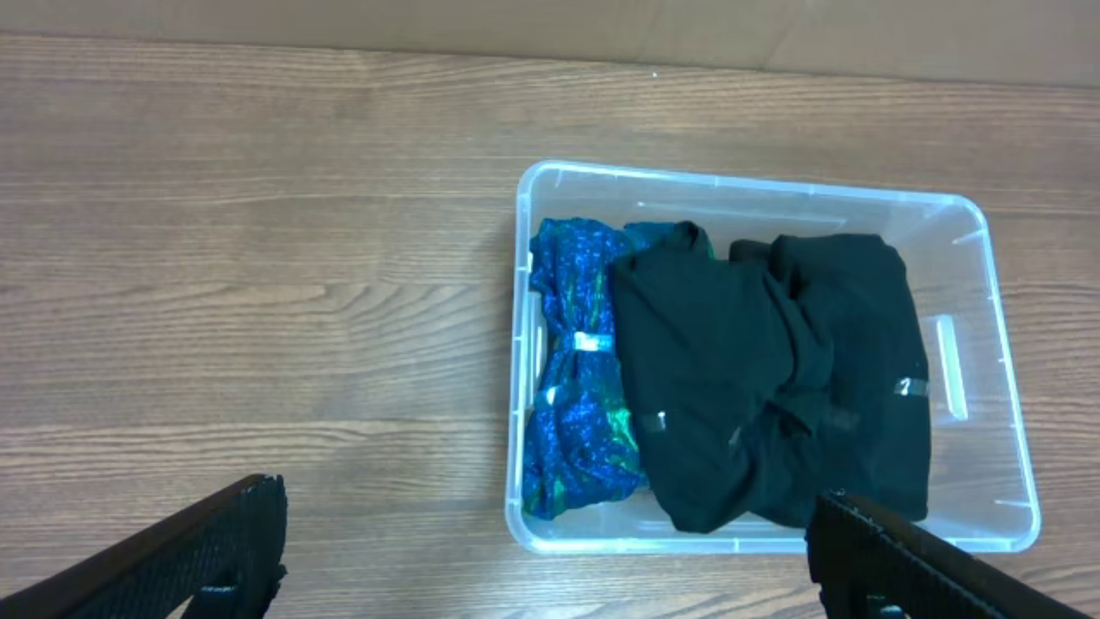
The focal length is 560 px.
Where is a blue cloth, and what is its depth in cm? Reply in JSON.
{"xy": [576, 387], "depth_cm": 39.5}
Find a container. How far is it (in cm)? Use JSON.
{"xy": [987, 258], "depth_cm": 45.7}
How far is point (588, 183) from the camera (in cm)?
43.6
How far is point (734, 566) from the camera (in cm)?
49.9
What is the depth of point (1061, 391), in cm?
59.0
